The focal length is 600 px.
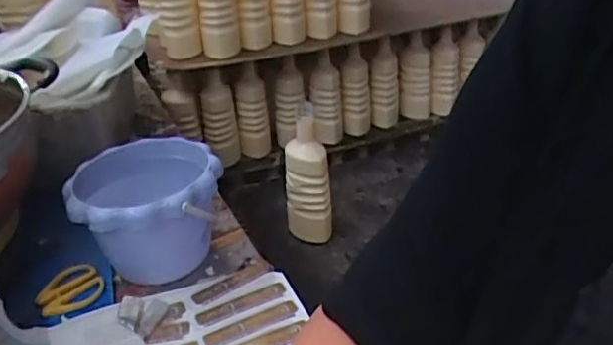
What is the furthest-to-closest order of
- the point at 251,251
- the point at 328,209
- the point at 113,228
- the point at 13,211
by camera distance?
the point at 328,209 → the point at 251,251 → the point at 13,211 → the point at 113,228

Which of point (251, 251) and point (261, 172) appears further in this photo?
point (261, 172)

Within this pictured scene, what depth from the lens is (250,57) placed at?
1.384 metres

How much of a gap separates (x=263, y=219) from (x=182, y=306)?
708 millimetres

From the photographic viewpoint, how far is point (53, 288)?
613 mm

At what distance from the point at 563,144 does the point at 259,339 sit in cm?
34.6

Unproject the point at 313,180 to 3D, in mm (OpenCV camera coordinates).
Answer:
(13, 15, 1075)

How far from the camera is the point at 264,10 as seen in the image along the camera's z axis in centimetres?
144.9

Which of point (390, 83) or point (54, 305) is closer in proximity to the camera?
point (54, 305)

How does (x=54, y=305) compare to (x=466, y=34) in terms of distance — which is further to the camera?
(x=466, y=34)

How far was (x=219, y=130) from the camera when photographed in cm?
145.7

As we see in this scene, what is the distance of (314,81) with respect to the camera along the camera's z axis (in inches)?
56.48

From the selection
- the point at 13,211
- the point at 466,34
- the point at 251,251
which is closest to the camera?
the point at 13,211

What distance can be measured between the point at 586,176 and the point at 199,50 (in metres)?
1.172

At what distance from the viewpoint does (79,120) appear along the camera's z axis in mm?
701

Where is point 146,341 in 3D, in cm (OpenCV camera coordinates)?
(-15.2, 16.1, 56.5)

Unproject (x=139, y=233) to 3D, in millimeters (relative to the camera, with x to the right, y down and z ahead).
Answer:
(-159, 58, 567)

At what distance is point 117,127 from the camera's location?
0.851 metres

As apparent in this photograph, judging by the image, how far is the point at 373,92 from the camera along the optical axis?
1.518 m

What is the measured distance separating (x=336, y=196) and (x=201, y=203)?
682 mm

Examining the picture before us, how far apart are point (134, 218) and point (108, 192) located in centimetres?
16.4

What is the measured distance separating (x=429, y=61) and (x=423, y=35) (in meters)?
0.080

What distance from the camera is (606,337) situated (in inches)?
8.61
